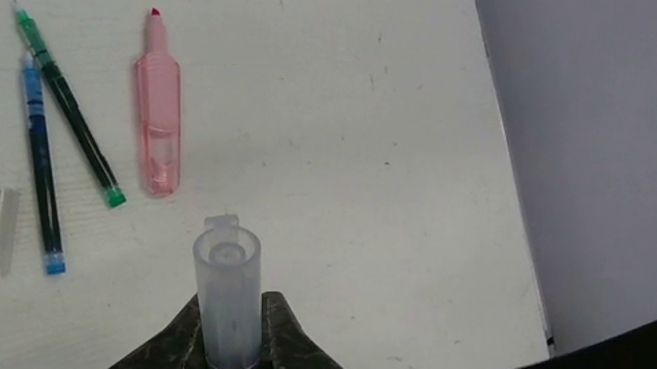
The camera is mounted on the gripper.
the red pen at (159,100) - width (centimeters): 2.4
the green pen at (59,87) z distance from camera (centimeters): 28.5
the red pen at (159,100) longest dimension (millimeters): 116
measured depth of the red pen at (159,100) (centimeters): 31.4
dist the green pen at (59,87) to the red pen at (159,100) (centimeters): 5.7
